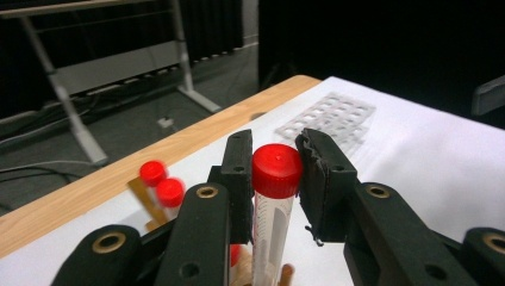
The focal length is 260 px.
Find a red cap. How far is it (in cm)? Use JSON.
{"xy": [275, 157], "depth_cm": 9.4}
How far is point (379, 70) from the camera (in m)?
1.106
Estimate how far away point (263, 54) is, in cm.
154.6
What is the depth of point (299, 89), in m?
0.651
